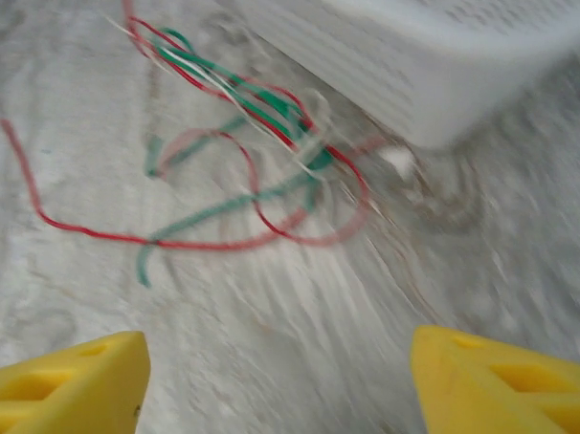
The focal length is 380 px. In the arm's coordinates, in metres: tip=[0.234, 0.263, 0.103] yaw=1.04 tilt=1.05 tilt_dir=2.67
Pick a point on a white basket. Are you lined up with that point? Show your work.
White basket: at (428, 51)
Going straight down, the gripper lands at: (301, 396)
Gap right in the picture ≈ 0.056 m
Gap up in the picture ≈ 0.093 m
Picture right, in the arm's axes = (cos(yaw), sin(yaw)) = (cos(1.04), sin(1.04)) = (0.506, 0.862)
Picture up, in the arm's axes = (-sin(yaw), cos(yaw)) = (-0.862, 0.506)
Move = gap right × picture right + gap up × picture up = 0.056 × (0.506, 0.862) + 0.093 × (-0.862, 0.506) = (-0.052, 0.095) m
Target = tip + move = (0.234, 0.263) + (-0.052, 0.095) = (0.182, 0.358) m
Distance to move = √((-0.052)² + 0.095²) = 0.108 m
Lined up (within 0.02 m)? 0.108 ≥ 0.02, so no
